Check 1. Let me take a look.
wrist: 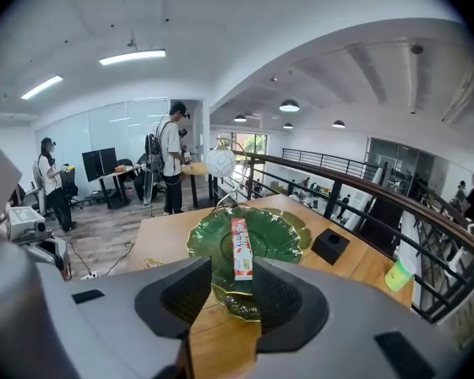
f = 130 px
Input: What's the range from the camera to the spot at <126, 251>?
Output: 116 cm.
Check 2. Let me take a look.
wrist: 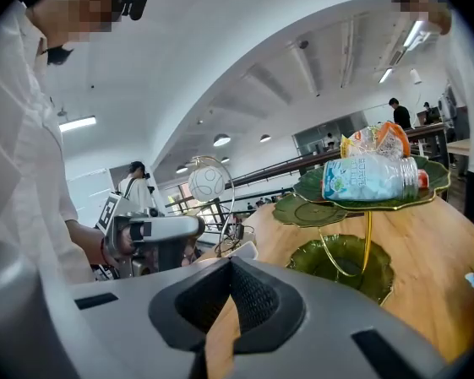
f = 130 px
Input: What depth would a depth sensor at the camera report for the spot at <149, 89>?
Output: 209 cm.
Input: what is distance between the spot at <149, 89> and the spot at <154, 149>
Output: 143 cm.
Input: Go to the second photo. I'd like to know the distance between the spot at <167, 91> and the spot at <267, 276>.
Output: 289 cm.
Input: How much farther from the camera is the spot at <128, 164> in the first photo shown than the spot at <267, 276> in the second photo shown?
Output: 239 cm.
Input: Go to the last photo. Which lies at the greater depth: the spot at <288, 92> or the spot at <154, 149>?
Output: The spot at <288, 92>.
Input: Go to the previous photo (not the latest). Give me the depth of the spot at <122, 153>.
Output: 260 cm.
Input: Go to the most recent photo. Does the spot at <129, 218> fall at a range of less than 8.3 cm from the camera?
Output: Nope.
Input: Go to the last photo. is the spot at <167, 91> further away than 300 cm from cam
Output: Nope.
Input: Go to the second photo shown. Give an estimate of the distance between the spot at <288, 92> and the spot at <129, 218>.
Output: 532 cm.
